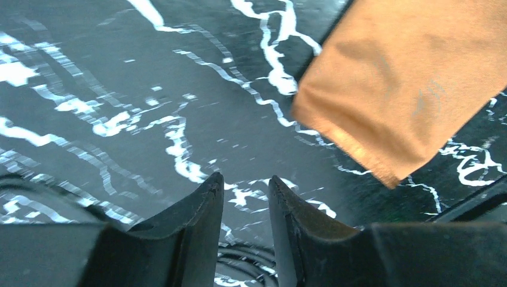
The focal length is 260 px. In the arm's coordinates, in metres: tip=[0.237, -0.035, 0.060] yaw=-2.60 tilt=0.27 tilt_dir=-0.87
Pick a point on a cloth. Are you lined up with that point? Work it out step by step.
Cloth: at (405, 74)
Going straight down, the gripper lands at: (248, 130)
Error right in the image ≈ 0.086 m
Error up in the image ≈ 0.052 m
Image right, in the arm's axes = (cos(yaw), sin(yaw)) = (cos(-2.60), sin(-2.60)) = (-0.857, -0.516)
Image up, in the arm's axes = (-sin(yaw), cos(yaw)) = (0.516, -0.857)
Move = error right · image right + error up · image up = 0.086 · (-0.857, -0.516) + 0.052 · (0.516, -0.857) = (-0.047, -0.089) m
Target = tip + move = (0.237, -0.035) + (-0.047, -0.089) = (0.190, -0.124) m
Length of the move = √((-0.047)² + (-0.089)²) = 0.101 m
Lined up (within 0.02 m)? 0.101 ≥ 0.02, so no
